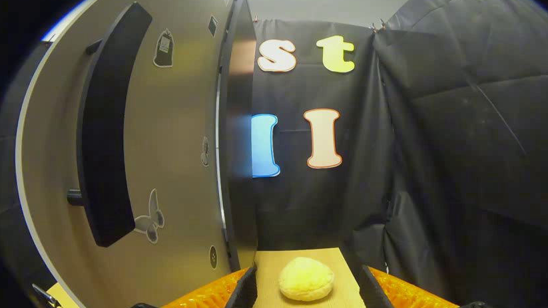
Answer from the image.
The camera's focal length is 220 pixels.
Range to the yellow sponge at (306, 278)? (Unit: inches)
Somewhere near 18.2 in.

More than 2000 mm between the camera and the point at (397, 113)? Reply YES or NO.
NO

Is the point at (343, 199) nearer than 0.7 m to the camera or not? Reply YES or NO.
NO

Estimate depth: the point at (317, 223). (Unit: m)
It's roughly 0.949 m from the lens.

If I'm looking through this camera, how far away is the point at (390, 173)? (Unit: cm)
Around 88.6 cm.

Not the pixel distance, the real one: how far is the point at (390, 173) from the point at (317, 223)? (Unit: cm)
Close to 43.3 cm.

